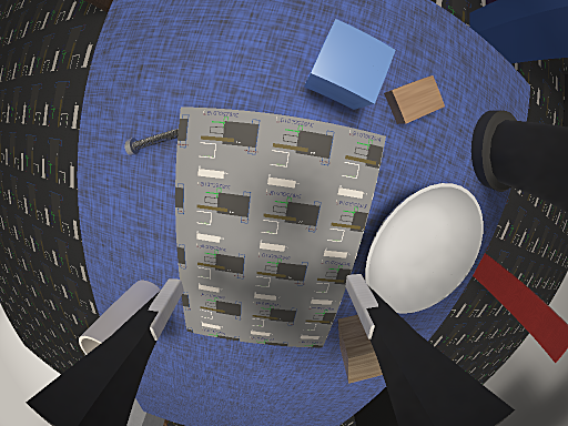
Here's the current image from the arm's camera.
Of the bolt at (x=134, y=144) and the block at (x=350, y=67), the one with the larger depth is the bolt.
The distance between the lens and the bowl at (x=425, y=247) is twenty-one centimetres.
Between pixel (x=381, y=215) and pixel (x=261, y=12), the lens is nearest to pixel (x=261, y=12).
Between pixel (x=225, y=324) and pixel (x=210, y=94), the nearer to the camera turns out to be pixel (x=210, y=94).
